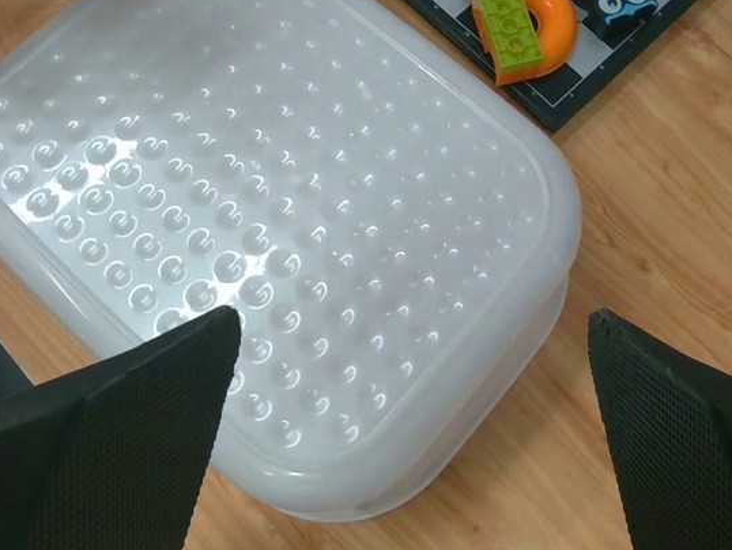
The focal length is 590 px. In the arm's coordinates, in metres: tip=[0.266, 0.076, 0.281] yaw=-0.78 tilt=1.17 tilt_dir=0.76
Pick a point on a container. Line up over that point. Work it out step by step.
Container: at (259, 193)
Where the gripper would land: (407, 367)
Gap right in the image ≈ -0.074 m
Gap up in the image ≈ 0.082 m
Image right, in the arm's axes = (cos(yaw), sin(yaw)) = (cos(-0.78), sin(-0.78)) = (0.711, -0.703)
Image up, in the arm's axes = (-sin(yaw), cos(yaw)) = (0.703, 0.711)
Move = gap right · image right + gap up · image up = -0.074 · (0.711, -0.703) + 0.082 · (0.703, 0.711) = (0.005, 0.110) m
Goal = tip + move = (0.266, 0.076) + (0.005, 0.110) = (0.271, 0.186) m
Length of the move = √(0.005² + 0.110²) = 0.110 m
Lined up already (within 0.02 m)? 0.110 ≥ 0.02, so no
